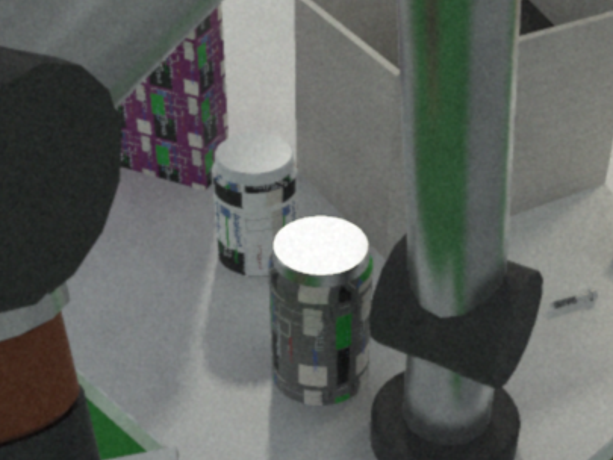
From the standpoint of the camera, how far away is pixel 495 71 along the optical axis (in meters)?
0.676

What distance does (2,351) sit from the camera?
0.437 metres

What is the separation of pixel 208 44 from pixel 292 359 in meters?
0.390

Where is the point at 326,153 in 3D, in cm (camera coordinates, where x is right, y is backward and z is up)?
(2.2, -123.0, 8.4)

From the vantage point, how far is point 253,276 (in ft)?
3.760

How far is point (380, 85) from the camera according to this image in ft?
3.529

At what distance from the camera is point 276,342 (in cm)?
98.3

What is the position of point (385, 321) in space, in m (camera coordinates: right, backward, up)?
(0.061, -0.860, -0.071)

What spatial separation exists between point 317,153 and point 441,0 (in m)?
0.621

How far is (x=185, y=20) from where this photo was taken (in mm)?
460

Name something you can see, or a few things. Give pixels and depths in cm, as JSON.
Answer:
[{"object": "jar", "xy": [320, 310], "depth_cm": 93.1}]

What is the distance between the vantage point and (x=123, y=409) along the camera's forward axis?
39.54 inches

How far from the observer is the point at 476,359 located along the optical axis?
0.829 meters
